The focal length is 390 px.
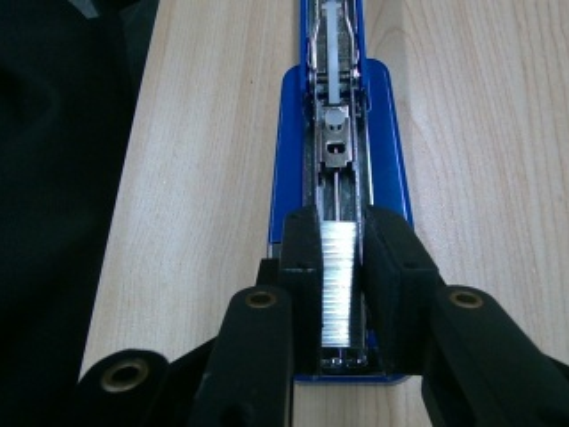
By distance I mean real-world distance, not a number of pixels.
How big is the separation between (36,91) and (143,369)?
0.200 meters

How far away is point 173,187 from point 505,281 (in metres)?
0.144

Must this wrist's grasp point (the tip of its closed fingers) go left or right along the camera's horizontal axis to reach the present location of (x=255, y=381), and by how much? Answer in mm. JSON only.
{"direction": "left", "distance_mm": 20}

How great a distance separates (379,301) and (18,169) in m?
0.189

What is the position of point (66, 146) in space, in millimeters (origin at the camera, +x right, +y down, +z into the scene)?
(-110, -34, 202)

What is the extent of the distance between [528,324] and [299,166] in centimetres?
10.4

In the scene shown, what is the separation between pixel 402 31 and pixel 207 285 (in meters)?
0.150

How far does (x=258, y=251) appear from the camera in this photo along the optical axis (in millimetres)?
162

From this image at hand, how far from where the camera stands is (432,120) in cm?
16.6

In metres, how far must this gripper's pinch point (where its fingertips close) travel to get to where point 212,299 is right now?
0.071

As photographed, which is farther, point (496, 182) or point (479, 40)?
point (479, 40)

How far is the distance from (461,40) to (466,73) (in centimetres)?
1.9

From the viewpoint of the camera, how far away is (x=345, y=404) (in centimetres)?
13.8

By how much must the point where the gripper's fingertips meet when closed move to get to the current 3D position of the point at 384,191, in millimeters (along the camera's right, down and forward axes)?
(23, -15, 35)

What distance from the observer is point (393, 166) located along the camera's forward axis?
0.150 m

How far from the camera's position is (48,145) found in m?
0.198

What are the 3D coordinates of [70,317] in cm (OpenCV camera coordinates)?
(-10.2, 5.0, 19.0)

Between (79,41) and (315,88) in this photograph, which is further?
(79,41)

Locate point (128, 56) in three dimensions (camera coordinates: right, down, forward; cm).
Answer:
(-11.7, -11.9, 29.8)

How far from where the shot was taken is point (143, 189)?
0.181 metres

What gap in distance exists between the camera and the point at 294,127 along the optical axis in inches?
6.45

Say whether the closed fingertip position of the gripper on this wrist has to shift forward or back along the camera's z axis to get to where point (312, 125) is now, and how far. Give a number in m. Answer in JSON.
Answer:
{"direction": "forward", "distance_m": 0.036}

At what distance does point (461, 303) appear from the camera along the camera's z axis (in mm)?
68

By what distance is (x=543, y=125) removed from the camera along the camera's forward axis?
0.157 meters

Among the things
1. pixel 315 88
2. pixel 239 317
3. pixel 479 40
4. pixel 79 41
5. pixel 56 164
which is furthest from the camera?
pixel 79 41

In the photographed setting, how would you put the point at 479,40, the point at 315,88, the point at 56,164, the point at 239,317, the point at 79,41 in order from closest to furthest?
the point at 239,317, the point at 315,88, the point at 479,40, the point at 56,164, the point at 79,41

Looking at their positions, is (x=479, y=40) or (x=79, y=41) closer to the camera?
(x=479, y=40)
